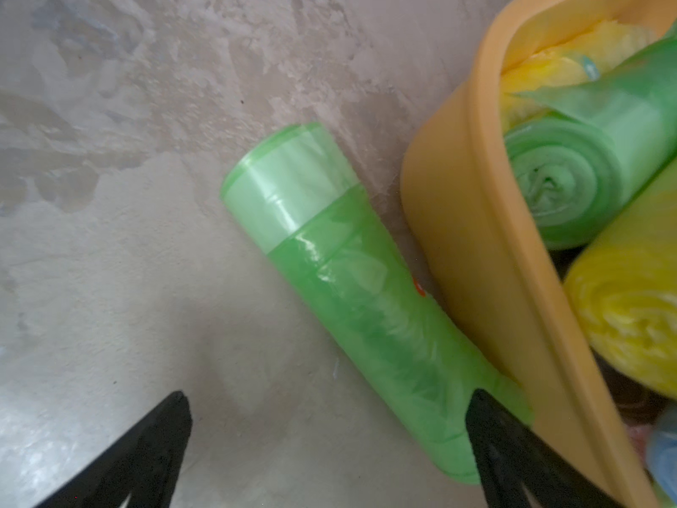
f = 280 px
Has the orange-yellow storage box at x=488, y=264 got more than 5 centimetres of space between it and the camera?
Yes.
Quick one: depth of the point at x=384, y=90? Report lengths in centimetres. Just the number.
17.0
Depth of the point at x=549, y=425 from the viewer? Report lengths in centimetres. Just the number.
11.9
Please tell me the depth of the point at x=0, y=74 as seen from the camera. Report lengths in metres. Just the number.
0.102
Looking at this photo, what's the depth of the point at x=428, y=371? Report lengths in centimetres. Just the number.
11.1
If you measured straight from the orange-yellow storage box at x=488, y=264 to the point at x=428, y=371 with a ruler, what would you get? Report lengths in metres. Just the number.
0.045
